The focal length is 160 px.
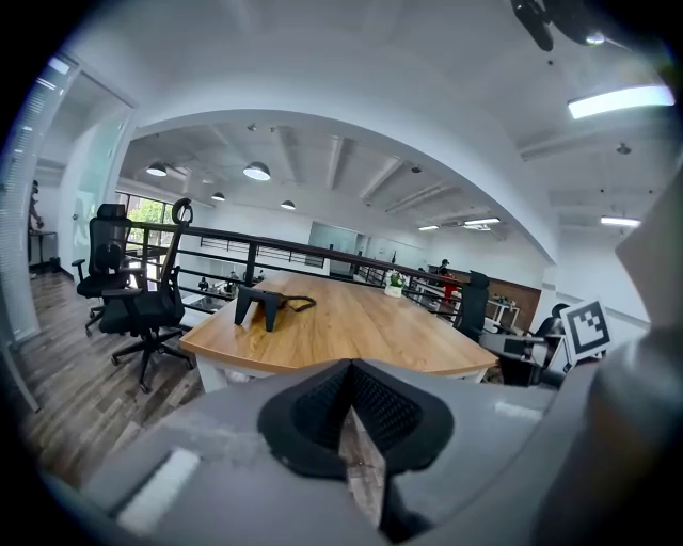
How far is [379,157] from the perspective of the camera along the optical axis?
3.527 metres

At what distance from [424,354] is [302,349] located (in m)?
0.369

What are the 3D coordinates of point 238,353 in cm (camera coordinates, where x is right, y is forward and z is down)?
(-22.5, 28.7, 16.7)

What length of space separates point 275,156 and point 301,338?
5.321 metres

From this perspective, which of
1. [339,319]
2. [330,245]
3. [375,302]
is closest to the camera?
[339,319]

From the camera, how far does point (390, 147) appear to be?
1401 millimetres

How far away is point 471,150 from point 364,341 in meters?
2.529

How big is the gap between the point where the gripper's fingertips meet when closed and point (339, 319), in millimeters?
501

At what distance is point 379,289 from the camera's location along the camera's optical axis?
1324 millimetres

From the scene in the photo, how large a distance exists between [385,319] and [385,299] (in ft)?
1.201

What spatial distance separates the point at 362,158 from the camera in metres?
3.726

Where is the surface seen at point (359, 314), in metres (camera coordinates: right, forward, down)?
(0.063, 0.692, 0.172)

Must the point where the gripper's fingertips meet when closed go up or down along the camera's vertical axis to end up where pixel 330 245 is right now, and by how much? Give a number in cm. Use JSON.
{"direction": "up", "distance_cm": 123.4}

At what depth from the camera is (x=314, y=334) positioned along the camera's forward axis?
1.485ft

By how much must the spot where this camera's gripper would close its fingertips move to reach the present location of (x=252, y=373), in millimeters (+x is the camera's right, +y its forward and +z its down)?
(-206, 177, 160)

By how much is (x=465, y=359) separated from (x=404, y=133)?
6.321 feet

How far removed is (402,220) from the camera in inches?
259.83

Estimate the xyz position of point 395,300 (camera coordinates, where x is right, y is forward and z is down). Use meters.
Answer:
(0.345, 1.067, 0.173)

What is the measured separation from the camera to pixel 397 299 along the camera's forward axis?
111.7 centimetres

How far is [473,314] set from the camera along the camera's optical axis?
141.9 cm

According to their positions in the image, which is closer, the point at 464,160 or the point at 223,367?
the point at 223,367

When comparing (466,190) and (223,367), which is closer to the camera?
(223,367)

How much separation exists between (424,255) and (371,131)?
660.5 centimetres

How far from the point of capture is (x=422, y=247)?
6895 millimetres

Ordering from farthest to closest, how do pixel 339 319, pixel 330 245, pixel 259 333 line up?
pixel 330 245, pixel 339 319, pixel 259 333

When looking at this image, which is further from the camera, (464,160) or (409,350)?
(464,160)

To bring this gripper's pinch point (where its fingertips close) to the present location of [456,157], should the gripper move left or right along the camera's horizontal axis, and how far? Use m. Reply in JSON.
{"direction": "right", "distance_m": 1.285}
